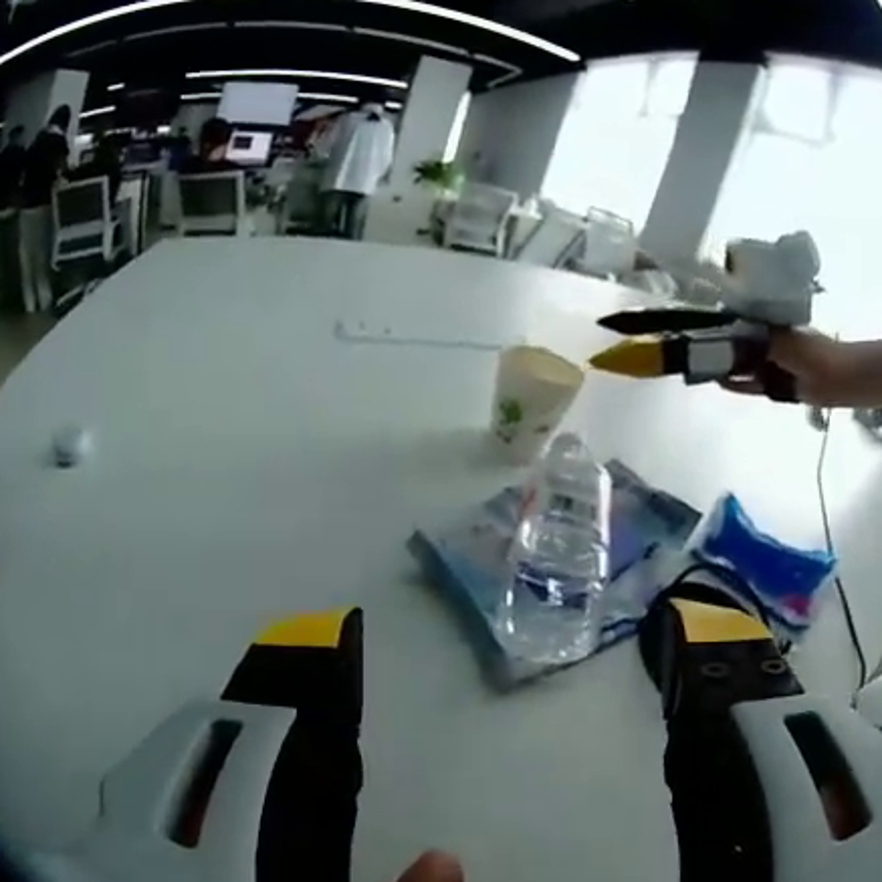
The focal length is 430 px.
**Question:** Determine the physical width of the paper cup.
(A) 60 mm
(B) 31 mm
**Answer:** A

**Question:** i need the depth for the paper cup
(A) 1017 mm
(B) 330 mm
(C) 579 mm
(D) 1786 mm
**Answer:** B

**Question:** Report the longest visible dimension of the paper cup.
(A) 446 mm
(B) 967 mm
(C) 95 mm
(D) 206 mm
**Answer:** C

